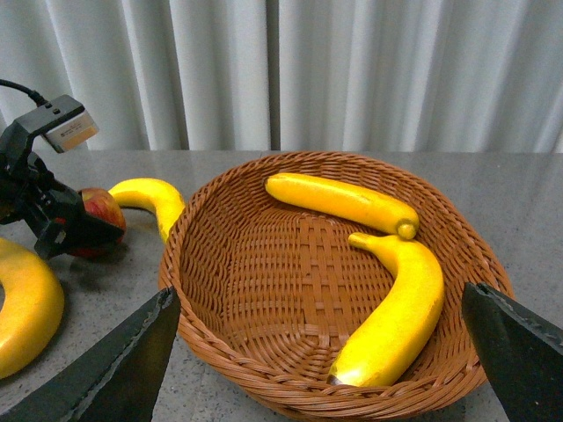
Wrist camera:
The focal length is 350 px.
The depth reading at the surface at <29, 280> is 28.1 cm.
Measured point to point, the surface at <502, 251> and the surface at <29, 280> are 45.2 cm apart.
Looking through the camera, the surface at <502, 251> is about 37.5 cm away.
